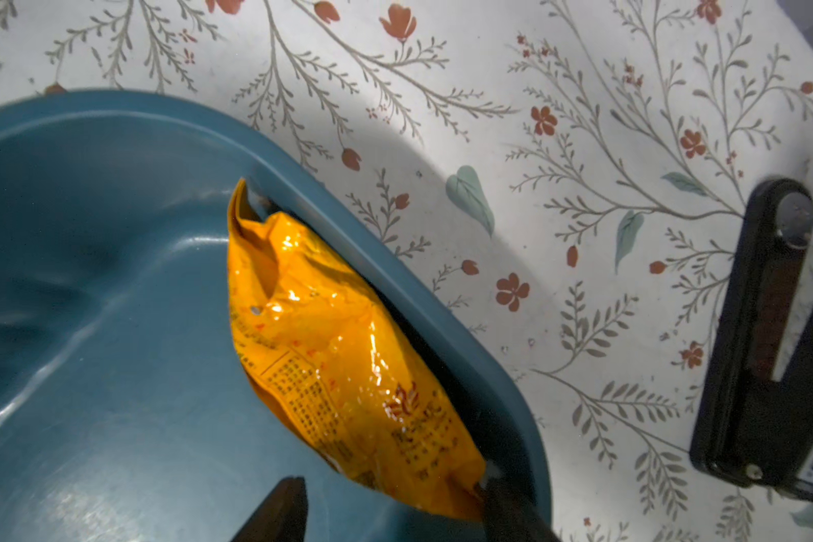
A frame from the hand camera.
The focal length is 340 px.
What is the distance between the camera and the orange-yellow bag @ 341,377 in centimeters? 9.5
The orange-yellow bag @ 341,377: how wide in centimeters? 4.4
How long would the orange-yellow bag @ 341,377 be if I held it up to a ruler in centimeters? 9.4
